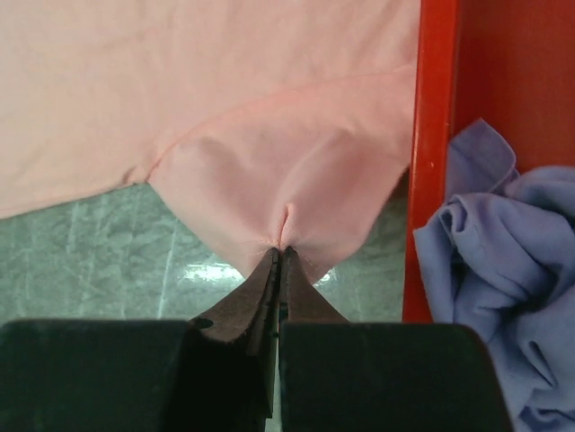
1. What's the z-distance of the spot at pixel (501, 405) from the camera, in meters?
That's 0.030m.
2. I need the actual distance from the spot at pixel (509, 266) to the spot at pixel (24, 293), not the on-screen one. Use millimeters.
Roughly 412mm.
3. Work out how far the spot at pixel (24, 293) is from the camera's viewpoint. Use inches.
It's roughly 13.6in from the lens.
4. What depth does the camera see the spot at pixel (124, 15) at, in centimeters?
Maybe 26.9cm.
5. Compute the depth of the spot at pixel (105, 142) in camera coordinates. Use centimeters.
That's 29.0cm.
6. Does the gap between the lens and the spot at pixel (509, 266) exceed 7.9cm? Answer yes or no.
yes
